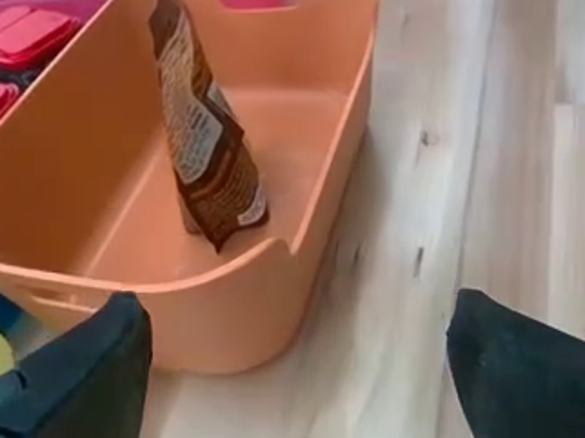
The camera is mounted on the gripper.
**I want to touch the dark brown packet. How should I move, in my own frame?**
Left: 2.9cm, then up: 0.8cm, then forward: 15.6cm.

